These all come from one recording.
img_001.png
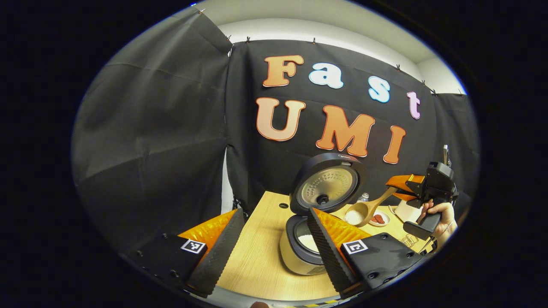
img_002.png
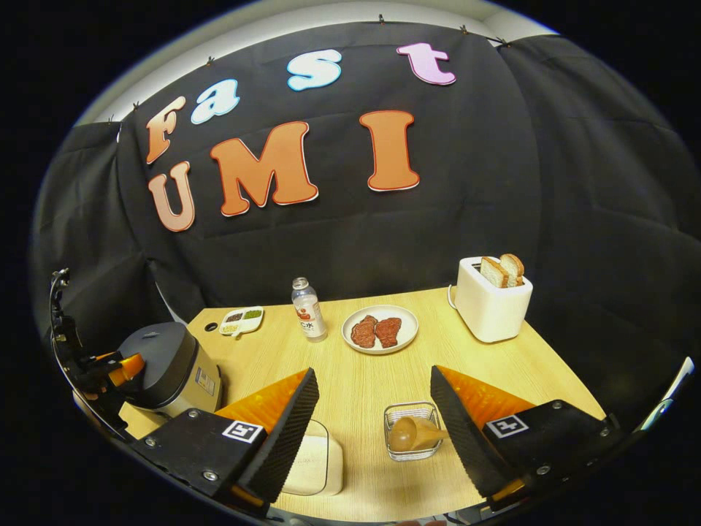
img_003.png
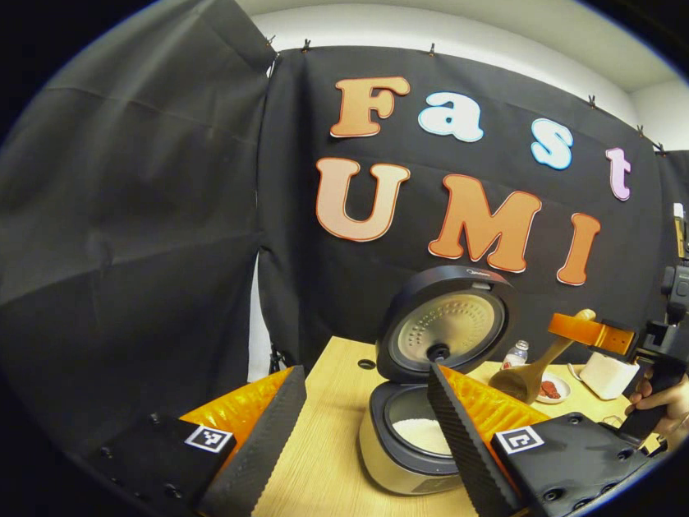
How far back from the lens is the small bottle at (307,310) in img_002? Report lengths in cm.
The camera is 56.9 centimeters from the small bottle at (307,310) in img_002.
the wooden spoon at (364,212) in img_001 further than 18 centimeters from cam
yes
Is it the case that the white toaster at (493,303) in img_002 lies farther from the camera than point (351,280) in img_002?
no
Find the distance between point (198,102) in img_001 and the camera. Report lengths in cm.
63.4 centimeters or so.
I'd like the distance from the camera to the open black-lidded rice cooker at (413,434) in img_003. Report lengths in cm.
Approximately 38.6 centimeters.
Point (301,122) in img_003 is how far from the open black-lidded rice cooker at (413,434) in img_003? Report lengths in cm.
That's roughly 116.4 centimeters.
